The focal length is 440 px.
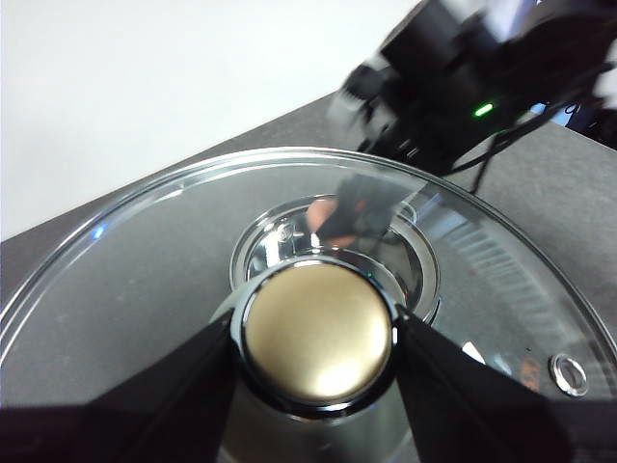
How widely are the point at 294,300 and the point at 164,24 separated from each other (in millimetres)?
714

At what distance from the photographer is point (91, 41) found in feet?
2.067

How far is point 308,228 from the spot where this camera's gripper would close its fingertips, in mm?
103

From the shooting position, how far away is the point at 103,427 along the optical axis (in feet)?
0.198

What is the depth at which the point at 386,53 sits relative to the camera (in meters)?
0.321

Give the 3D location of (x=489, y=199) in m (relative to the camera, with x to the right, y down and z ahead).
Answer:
(0.307, -0.058, 0.775)

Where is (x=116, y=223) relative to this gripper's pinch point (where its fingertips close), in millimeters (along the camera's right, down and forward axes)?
(-84, -31, 53)

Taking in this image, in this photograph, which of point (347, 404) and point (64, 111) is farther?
point (64, 111)

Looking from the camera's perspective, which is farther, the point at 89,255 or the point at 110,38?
the point at 110,38

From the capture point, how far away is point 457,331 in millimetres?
530

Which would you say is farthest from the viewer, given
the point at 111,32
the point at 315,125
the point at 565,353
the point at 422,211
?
the point at 315,125

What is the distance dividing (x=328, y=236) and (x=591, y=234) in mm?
649

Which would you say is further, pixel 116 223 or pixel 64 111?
pixel 64 111

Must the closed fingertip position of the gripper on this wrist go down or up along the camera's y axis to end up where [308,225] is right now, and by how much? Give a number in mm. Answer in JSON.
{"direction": "up", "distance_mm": 30}

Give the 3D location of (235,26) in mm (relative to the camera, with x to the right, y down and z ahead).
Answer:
(-141, -364, 779)

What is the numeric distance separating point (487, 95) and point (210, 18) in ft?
1.902

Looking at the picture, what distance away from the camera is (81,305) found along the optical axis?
0.618ft

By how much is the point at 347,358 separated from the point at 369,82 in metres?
0.287

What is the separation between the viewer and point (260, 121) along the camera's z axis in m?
0.947

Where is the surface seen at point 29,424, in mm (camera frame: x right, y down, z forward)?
(-36, 24, 54)

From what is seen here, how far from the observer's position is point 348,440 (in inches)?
4.75

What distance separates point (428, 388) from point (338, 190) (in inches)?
5.58

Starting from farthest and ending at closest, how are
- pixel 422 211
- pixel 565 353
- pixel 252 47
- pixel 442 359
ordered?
pixel 252 47
pixel 422 211
pixel 565 353
pixel 442 359

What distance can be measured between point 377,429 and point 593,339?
10.4 cm

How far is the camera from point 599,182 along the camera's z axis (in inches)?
31.50

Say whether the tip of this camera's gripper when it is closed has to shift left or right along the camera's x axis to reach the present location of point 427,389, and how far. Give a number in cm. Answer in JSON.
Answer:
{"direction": "right", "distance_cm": 2.5}

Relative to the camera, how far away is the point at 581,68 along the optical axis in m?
0.287
